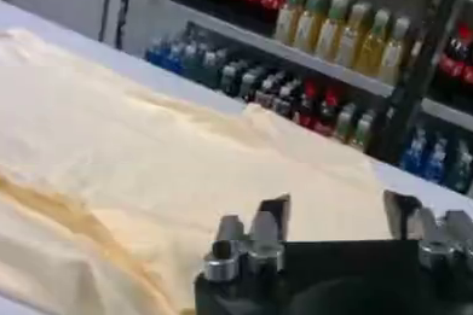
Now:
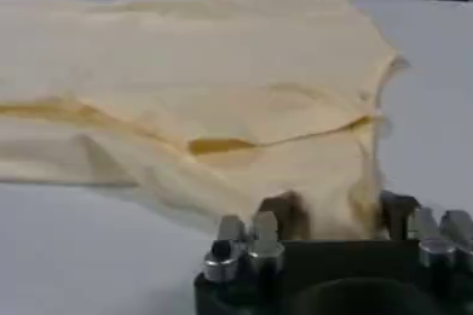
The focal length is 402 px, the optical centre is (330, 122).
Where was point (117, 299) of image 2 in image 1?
out of view
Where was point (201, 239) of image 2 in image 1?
out of view
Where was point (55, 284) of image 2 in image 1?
out of view
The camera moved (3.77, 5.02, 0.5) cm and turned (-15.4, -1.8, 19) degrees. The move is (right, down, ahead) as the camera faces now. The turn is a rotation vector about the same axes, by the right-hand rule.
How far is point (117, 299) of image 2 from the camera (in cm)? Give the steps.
In image 1: out of view, so can't triangulate
Depth ~ 18.3 cm
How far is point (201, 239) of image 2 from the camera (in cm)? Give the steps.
In image 1: out of view, so can't triangulate
Depth ~ 21.2 cm
